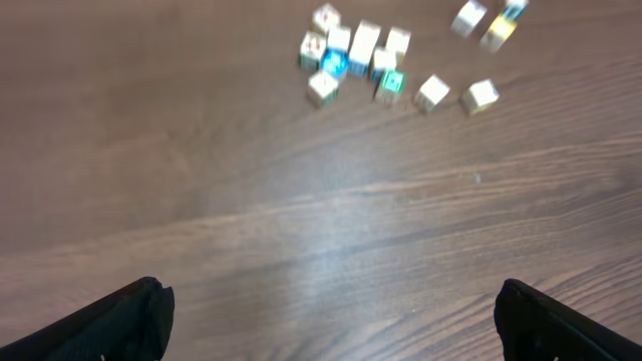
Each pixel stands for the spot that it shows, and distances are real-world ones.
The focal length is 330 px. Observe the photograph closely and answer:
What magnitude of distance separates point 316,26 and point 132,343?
1.501 ft

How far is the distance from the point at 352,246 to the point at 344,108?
188 millimetres

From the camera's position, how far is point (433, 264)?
1.327 ft

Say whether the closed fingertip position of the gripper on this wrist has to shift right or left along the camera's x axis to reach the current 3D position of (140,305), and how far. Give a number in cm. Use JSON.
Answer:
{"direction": "left", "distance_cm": 4.7}

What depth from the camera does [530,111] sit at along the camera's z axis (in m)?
0.47

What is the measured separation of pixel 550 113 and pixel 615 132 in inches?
3.93

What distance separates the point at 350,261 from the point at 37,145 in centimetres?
42.0

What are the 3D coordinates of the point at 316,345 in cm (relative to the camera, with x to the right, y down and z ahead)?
(-0.6, 18.7, 37.0)

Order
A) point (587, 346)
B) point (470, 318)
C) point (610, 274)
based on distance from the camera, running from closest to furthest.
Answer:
point (587, 346) < point (470, 318) < point (610, 274)

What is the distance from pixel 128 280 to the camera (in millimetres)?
373

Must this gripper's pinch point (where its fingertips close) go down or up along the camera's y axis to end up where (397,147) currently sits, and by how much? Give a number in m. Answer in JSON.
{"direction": "up", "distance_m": 0.079}

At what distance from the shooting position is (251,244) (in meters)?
0.40

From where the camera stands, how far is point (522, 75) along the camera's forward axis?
1.613 ft

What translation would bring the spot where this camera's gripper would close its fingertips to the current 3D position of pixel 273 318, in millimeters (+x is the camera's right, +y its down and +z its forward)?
(-55, 124, 278)

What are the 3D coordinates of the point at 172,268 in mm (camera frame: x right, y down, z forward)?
(-175, 102, 380)

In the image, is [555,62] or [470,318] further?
[555,62]

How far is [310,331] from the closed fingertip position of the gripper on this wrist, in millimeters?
311

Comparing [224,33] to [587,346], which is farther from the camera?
[224,33]

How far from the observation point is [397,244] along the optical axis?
408 mm

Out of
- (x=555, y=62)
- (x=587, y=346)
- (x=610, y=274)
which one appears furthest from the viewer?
(x=555, y=62)

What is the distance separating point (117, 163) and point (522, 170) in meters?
0.54

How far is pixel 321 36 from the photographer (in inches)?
18.64

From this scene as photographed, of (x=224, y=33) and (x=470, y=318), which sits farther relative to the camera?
(x=224, y=33)

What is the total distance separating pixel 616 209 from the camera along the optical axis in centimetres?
44.3

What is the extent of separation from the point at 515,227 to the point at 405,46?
0.29 meters

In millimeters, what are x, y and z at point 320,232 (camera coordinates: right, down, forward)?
(-2, 63, 405)

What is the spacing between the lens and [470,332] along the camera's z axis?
0.39 meters
